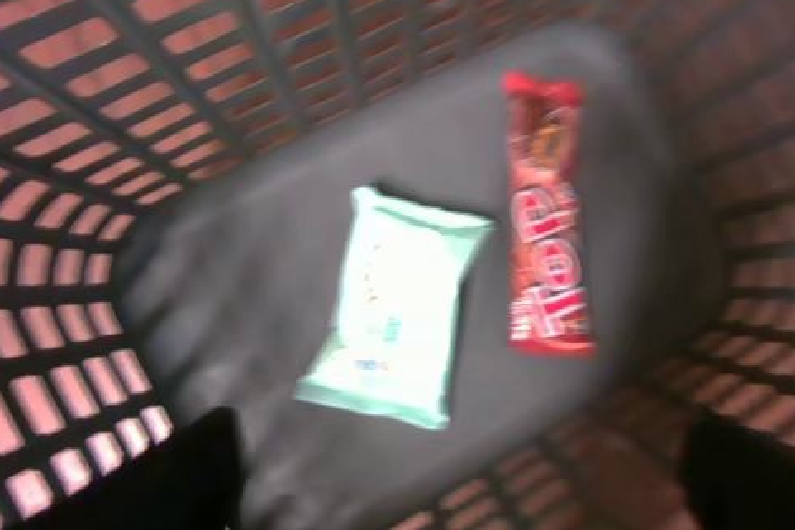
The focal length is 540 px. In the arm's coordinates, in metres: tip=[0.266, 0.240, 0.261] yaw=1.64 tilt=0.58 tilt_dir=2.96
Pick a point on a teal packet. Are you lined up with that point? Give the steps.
Teal packet: pixel (379, 372)
Where the gripper would land: (393, 342)
Error right in the picture ≈ -0.008 m
Error up in the picture ≈ -0.017 m
Picture right, in the arm's axes = (cos(yaw), sin(yaw)) = (cos(1.64), sin(1.64)) = (-0.069, 0.998)
Picture up, in the arm's axes = (-sin(yaw), cos(yaw)) = (-0.998, -0.069)
Move = error right * picture right + error up * picture up = -0.008 * (-0.069, 0.998) + (-0.017) * (-0.998, -0.069) = (0.018, -0.007) m
New position = tip + move = (0.266, 0.240) + (0.018, -0.007) = (0.284, 0.233) m
Length of the move = sqrt(0.018^2 + (-0.007)^2) = 0.019 m
Lined up (within 0.02 m)? 0.019 < 0.02, so yes
